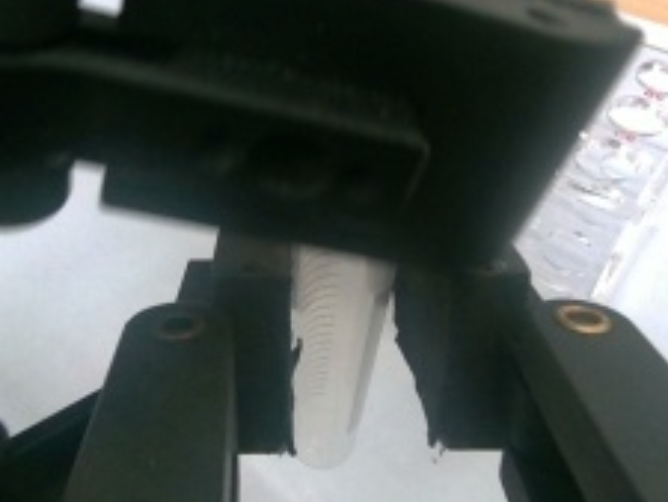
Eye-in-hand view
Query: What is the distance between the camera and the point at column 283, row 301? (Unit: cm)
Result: 8.1 cm.
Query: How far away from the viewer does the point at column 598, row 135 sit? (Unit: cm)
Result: 18.7 cm.
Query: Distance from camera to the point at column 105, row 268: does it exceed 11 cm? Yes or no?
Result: Yes.
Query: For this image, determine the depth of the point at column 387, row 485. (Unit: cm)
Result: 19.2 cm.
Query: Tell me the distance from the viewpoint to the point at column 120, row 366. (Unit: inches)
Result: 2.7 in.
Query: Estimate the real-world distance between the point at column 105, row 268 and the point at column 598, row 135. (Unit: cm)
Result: 17.7 cm.
